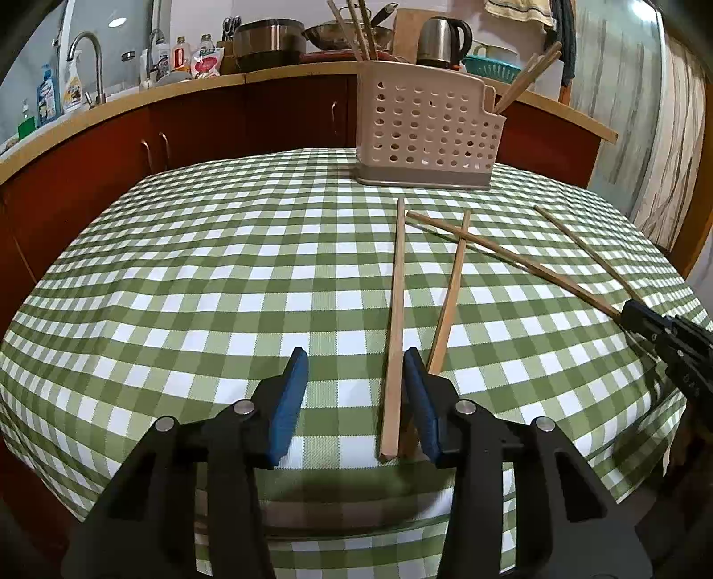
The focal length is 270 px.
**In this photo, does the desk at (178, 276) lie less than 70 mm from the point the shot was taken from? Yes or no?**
No

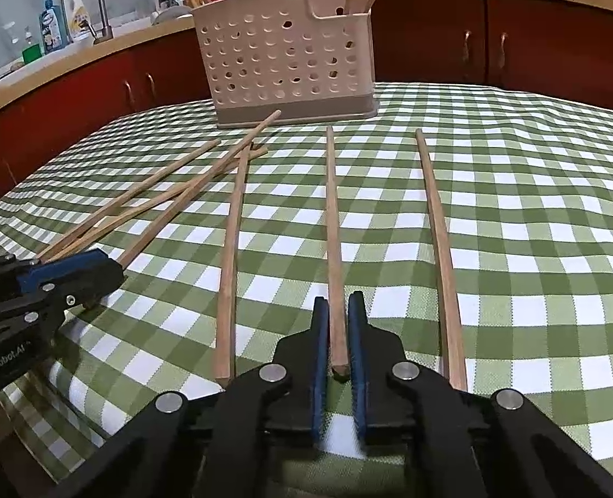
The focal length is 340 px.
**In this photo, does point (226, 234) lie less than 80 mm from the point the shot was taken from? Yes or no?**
No

